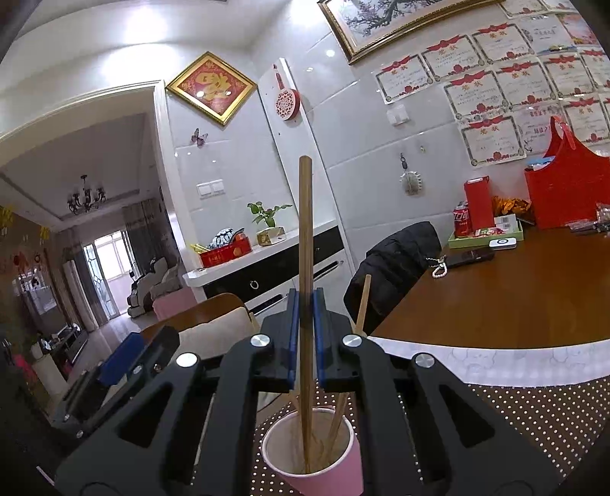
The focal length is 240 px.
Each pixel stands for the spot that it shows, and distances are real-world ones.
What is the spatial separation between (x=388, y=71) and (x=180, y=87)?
4.220ft

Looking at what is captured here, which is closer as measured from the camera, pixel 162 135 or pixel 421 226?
pixel 421 226

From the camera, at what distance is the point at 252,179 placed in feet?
4.923

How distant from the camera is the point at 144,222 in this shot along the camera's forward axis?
4818 mm

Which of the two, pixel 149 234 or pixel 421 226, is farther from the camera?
pixel 149 234

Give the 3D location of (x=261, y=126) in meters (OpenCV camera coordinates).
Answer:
(-0.327, -0.799, 1.579)

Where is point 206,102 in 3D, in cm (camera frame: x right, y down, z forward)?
(-67.1, -89.2, 129.7)

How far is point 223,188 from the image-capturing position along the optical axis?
1.362m

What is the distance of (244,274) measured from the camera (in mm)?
1036

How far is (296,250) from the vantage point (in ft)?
4.070

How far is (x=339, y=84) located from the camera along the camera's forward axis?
3.759 feet

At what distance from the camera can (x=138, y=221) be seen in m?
4.722

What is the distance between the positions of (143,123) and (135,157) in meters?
0.946

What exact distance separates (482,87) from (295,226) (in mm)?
1435

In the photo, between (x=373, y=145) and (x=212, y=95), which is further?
(x=212, y=95)

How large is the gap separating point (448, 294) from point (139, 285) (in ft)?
16.977

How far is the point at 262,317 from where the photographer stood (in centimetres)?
106.1
